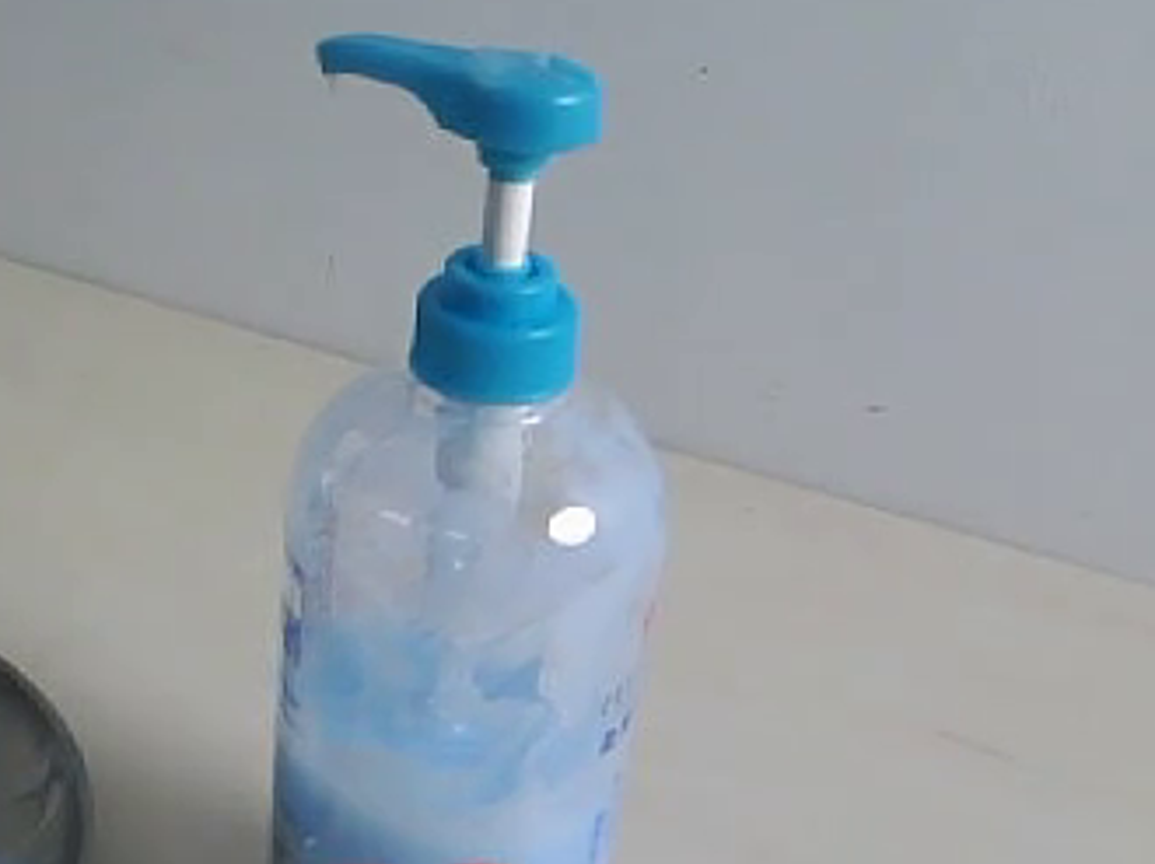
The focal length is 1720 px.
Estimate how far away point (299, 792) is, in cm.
40.8
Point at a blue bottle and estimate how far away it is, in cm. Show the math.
Position in the image: (467, 631)
Edge pixels: (290, 489), (664, 510)
Apparent size = √((664 − 290)² + (510 − 489)²) = 375 px
Actual size ≈ 8.3 cm
Depth = focal length × actual size / apparent size = 1720 × 8.3 / 375 = 38.1 cm
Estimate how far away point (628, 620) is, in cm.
38.2
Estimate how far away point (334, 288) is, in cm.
78.9
